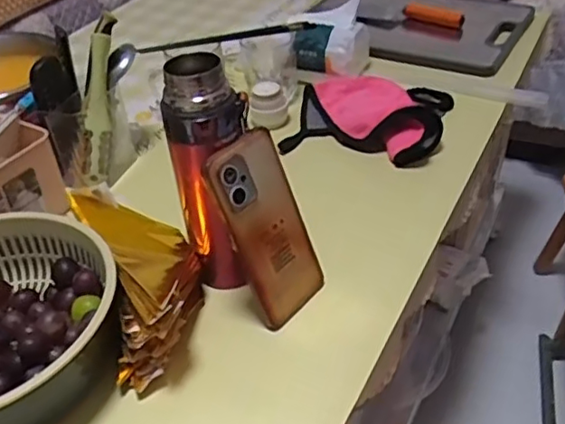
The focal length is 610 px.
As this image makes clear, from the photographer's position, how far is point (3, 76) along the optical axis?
2.862 ft

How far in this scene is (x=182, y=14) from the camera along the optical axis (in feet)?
3.713

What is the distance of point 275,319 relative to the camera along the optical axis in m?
0.531

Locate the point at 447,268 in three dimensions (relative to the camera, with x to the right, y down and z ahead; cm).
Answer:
(26.8, 9.1, 99.2)

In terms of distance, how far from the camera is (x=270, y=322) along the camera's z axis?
53.3 cm

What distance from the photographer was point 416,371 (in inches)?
37.07

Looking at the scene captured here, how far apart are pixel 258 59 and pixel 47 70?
0.299 metres

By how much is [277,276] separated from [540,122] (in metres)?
1.042

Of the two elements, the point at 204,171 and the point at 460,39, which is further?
the point at 460,39

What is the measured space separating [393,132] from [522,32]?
0.447m

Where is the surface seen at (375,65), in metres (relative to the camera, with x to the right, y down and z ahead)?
(0.141, -0.221, 0.923)

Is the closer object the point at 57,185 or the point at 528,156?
the point at 57,185

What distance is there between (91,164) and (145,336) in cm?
30.1

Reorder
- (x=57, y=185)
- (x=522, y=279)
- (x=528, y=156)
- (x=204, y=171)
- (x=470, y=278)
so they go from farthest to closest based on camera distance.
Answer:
(x=528, y=156)
(x=522, y=279)
(x=470, y=278)
(x=57, y=185)
(x=204, y=171)

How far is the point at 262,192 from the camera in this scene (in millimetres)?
504

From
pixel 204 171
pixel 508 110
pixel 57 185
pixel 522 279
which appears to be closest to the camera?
pixel 204 171

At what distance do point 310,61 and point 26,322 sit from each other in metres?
0.525

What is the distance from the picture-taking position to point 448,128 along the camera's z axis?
846 mm

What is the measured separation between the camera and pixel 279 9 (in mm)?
1118

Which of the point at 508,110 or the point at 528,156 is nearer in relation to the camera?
the point at 508,110

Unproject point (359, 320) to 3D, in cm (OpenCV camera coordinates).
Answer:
(7.0, 9.8, 55.2)

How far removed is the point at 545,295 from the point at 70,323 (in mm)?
1008

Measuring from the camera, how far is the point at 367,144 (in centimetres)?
73.1
